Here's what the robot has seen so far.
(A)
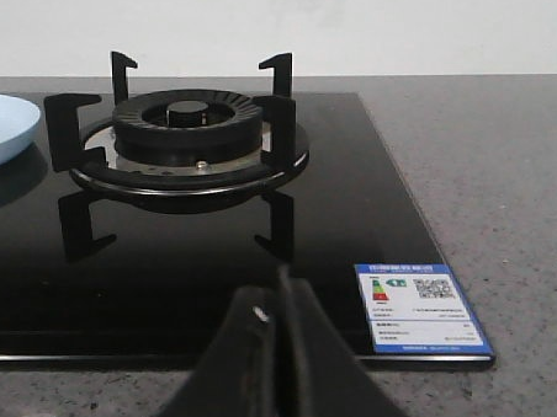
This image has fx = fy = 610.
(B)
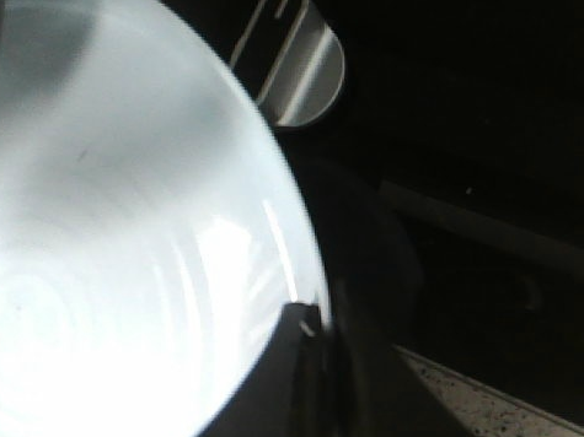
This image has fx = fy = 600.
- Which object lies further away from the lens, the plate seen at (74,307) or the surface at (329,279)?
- The surface at (329,279) is farther.
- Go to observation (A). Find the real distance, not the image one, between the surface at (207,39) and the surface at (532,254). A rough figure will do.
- 47 cm
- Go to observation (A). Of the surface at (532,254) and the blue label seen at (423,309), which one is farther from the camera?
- The farther one is the surface at (532,254).
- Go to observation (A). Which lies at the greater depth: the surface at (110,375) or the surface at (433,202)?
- The surface at (433,202) sits farther back.
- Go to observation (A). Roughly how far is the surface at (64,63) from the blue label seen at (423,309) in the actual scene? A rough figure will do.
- It's about 57 cm.
